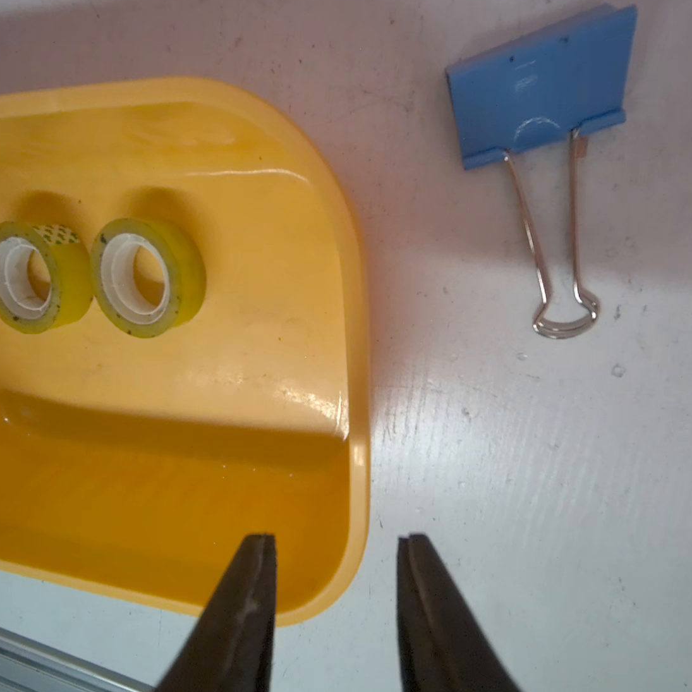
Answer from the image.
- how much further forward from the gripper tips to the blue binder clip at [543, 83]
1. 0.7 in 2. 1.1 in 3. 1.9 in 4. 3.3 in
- 4
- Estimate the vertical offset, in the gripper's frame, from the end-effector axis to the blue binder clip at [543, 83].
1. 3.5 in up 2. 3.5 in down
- 1
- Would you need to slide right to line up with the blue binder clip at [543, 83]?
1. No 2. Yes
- 2
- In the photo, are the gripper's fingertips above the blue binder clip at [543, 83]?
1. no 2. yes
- 1
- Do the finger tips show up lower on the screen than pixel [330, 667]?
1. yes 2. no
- 2
